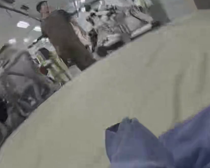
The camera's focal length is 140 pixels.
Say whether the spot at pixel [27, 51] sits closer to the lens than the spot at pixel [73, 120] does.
No
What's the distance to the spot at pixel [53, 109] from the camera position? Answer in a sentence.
The camera sees the spot at pixel [53, 109] at a depth of 61.4 cm.
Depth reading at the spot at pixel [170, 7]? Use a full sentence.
The distance from the camera to the spot at pixel [170, 7] comes out to 267.4 cm.
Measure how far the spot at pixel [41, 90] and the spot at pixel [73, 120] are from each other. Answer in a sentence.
The real-world distance between the spot at pixel [41, 90] and the spot at pixel [73, 120] is approximately 113.8 cm.
